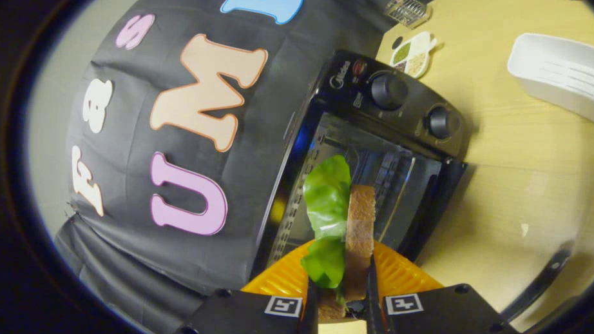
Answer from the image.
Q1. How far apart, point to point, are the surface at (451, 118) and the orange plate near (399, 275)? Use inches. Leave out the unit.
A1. 6

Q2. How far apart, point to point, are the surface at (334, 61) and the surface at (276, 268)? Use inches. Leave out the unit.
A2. 6

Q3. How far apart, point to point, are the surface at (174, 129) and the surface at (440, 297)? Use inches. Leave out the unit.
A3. 29

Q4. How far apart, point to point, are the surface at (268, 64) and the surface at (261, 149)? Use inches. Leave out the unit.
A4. 12

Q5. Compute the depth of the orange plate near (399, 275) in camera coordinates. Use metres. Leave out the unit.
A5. 0.08

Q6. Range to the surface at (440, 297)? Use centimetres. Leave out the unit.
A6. 5

